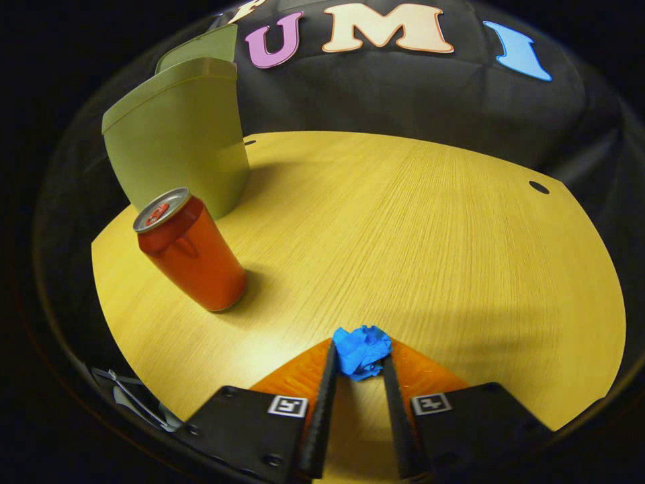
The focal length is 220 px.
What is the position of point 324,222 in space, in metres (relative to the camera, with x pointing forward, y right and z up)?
(0.290, 0.002, 0.030)

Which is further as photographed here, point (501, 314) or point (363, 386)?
point (501, 314)

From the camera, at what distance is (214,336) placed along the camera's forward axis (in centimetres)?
17.9

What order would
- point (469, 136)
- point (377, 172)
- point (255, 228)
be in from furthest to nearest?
1. point (469, 136)
2. point (377, 172)
3. point (255, 228)

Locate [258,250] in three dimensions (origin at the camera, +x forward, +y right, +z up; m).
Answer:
(0.264, -0.082, -0.012)

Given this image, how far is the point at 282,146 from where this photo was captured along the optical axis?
1.967 feet

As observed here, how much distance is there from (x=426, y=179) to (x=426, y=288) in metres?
0.28

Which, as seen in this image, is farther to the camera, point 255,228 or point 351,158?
point 351,158

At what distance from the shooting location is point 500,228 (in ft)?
0.79

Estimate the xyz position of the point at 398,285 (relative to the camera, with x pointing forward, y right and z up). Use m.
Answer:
(0.200, 0.075, -0.049)

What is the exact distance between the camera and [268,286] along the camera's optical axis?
0.22m

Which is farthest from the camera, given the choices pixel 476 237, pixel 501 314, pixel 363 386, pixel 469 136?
pixel 469 136

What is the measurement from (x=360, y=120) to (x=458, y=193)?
1.531ft

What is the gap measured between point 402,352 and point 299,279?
0.14m

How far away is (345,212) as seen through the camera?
0.990ft

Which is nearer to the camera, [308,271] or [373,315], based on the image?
[373,315]

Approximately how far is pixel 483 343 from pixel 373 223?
210 mm

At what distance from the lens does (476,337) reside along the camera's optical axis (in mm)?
139

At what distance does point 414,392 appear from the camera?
0.07 metres

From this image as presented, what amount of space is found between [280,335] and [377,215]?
213mm

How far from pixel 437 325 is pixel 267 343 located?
6.11 inches

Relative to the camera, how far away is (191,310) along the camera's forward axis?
20.4 centimetres

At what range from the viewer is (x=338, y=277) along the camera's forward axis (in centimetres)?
21.7
